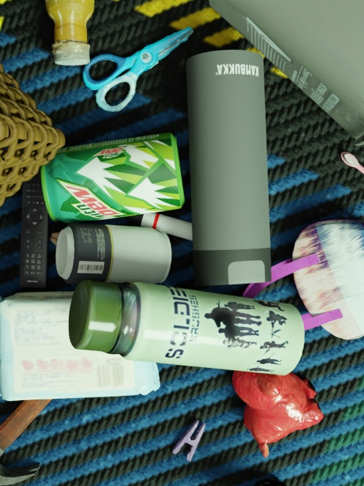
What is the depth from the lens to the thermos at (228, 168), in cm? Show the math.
Opposite edges: (226, 49), (234, 284)
Real span across the line of sight ≈ 24.9 cm
Span in pixels = √((234 - 226)² + (284 - 49)²) = 235 px
Focal length ≈ 670 px
Distance = focal length · real span / span in pixels = 670 · 24.9 / 235 = 71.0 cm
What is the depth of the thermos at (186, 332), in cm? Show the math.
Opposite edges: (69, 313), (305, 340)
Real span across the line of sight ≈ 23.6 cm
Span in pixels = √((305 - 69)² + (340 - 313)²) = 238 px
Distance = focal length · real span / span in pixels = 670 · 23.6 / 238 = 66.4 cm
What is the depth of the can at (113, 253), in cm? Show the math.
Opposite edges: (55, 253), (171, 253)
Real span across the line of sight ≈ 12.6 cm
Span in pixels = 171 - 55 = 116 px
Distance = focal length · real span / span in pixels = 670 · 12.6 / 116 = 72.8 cm
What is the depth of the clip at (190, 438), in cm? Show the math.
Opposite edges: (203, 421), (186, 459)
Real span across the line of sight ≈ 4.9 cm
Span in pixels = √((203 - 186)² + (459 - 421)²) = 42 px
Distance = focal length · real span / span in pixels = 670 · 4.9 / 42 = 78.2 cm
